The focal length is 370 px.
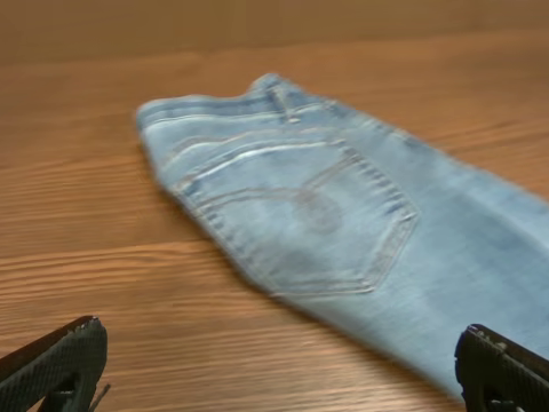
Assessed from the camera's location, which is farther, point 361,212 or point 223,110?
point 223,110

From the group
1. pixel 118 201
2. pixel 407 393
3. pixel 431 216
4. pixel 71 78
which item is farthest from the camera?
pixel 71 78

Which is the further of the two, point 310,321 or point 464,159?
point 464,159

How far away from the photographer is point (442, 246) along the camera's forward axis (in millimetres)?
216

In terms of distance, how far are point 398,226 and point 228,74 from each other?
35.5 cm

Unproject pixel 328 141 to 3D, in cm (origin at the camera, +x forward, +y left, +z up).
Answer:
(30.7, -4.5, 5.3)

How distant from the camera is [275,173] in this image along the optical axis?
266 millimetres

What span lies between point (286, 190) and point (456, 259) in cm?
11.4

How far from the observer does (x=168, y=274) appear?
0.890 feet

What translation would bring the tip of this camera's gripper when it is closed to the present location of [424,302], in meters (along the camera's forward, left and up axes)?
(0.103, -0.080, -0.018)

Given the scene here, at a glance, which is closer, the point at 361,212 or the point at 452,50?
the point at 361,212

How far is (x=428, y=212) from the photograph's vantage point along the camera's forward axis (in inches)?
9.30

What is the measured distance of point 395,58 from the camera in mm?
505

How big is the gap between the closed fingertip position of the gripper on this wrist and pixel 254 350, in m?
0.144

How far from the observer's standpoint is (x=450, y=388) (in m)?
0.192

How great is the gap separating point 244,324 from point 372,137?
220 mm

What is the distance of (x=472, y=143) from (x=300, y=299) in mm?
255

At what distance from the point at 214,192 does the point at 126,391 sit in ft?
0.443

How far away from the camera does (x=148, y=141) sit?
1.061 ft

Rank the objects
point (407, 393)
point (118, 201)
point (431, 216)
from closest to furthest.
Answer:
point (407, 393)
point (431, 216)
point (118, 201)

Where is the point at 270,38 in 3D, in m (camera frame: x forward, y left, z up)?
(0.551, 0.006, 0.249)

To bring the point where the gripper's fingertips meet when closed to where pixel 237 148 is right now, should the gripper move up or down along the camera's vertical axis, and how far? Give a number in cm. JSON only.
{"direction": "up", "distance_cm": 7.9}

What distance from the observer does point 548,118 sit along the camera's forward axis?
389 mm

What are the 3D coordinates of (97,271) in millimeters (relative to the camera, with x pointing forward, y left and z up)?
(275, 130, -48)

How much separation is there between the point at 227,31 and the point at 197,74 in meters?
0.096

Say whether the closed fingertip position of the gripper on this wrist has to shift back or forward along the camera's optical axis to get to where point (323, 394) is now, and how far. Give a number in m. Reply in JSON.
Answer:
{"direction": "forward", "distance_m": 0.112}

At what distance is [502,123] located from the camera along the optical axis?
1.266ft
